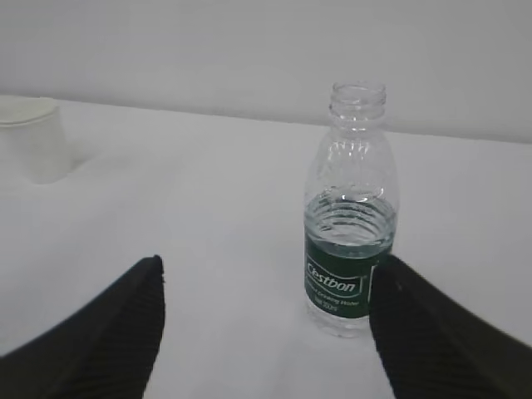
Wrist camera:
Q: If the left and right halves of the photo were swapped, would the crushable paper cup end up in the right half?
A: yes
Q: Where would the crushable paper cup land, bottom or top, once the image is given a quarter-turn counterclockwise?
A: bottom
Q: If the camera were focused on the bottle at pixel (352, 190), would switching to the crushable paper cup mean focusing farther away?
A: yes
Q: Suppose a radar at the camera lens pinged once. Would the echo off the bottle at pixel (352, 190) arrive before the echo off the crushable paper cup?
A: yes
